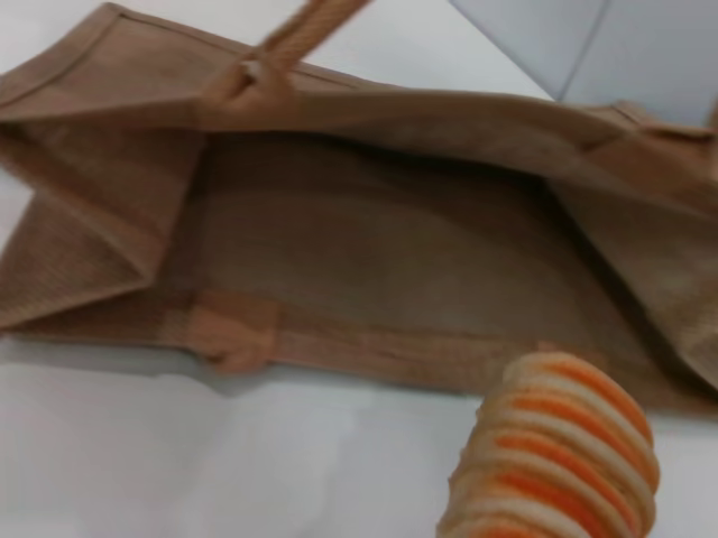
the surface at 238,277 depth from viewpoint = 303 mm
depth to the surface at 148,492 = 239 mm
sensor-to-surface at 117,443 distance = 249 mm
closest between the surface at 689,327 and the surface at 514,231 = The surface at 689,327
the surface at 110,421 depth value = 254 mm
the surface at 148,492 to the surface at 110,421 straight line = 32 mm
